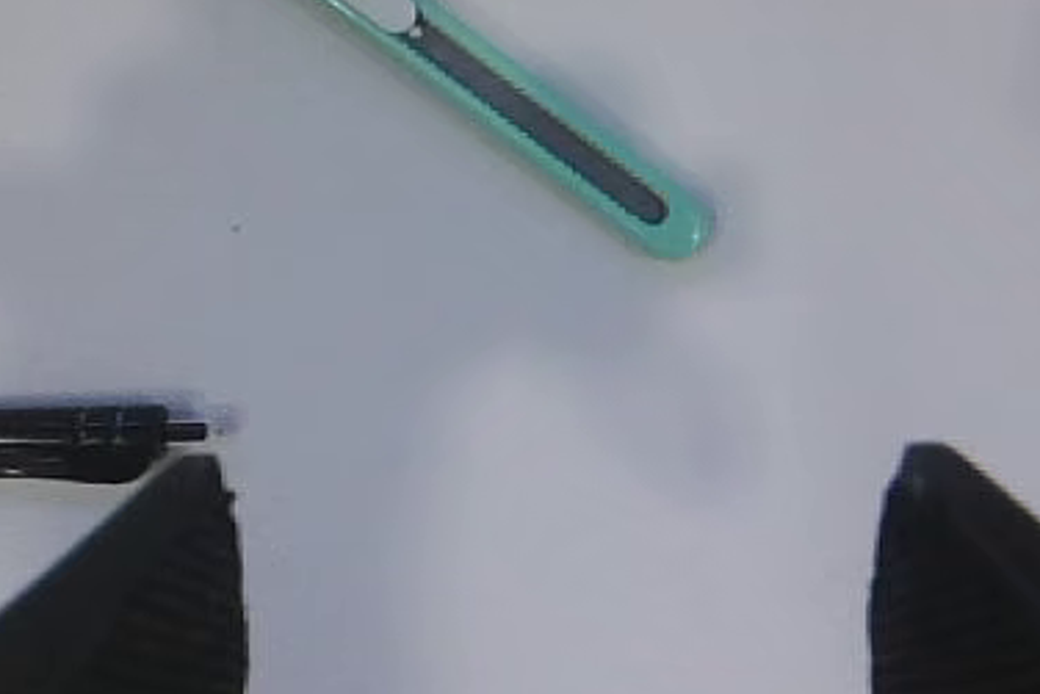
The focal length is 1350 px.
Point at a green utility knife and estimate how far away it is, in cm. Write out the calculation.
Location: (537, 120)
Edge pixels: (440, 96), (484, 39)
Apparent size = √((484 − 440)² + (96 − 39)²) = 72 px
Actual size ≈ 1.6 cm
Distance = focal length × actual size ÷ apparent size = 1350 × 1.6 ÷ 72 = 30.0 cm
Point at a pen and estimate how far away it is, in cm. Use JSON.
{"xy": [76, 443], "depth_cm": 28.0}
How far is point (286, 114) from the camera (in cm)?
30.0
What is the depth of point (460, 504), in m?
0.290
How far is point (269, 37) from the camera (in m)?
0.302
